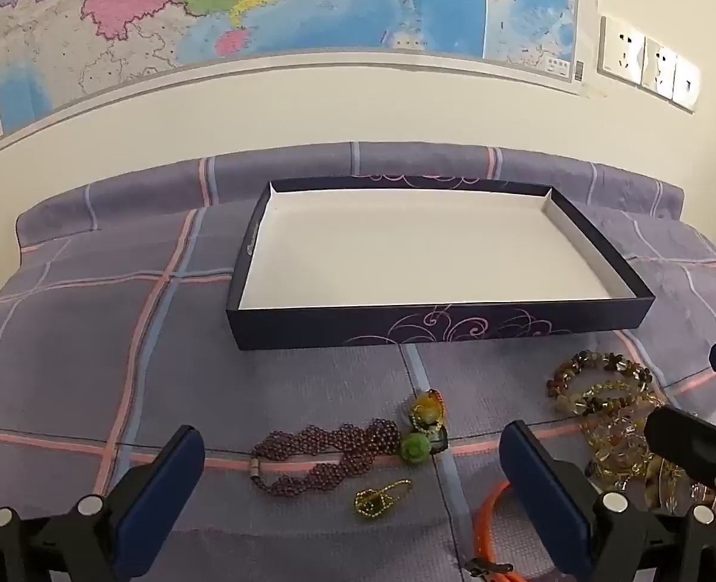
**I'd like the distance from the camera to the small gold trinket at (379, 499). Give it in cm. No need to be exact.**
approx. 14 cm

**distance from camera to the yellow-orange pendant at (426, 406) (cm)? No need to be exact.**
approx. 17 cm

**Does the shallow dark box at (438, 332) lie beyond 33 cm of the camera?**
no

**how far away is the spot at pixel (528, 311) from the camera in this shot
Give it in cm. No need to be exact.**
approx. 20 cm

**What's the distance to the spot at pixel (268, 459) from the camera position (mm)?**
approx. 155 mm

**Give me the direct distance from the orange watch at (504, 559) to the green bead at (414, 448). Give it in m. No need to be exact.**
approx. 0.07 m

